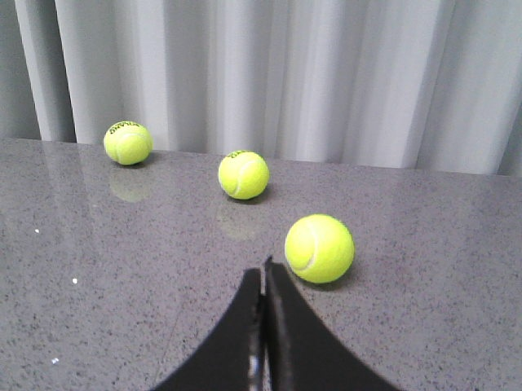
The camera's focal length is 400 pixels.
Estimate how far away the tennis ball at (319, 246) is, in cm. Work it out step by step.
Physical span ≈ 6.5 cm
Opposite edges: (319, 214), (319, 283)
Span in the image = 283 − 214 = 69 px
Depth = focal length × physical span ÷ span in the image = 400 × 6.5 ÷ 69 = 37.7 cm
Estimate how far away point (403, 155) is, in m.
0.674
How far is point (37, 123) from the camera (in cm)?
72.6
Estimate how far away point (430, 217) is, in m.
0.533
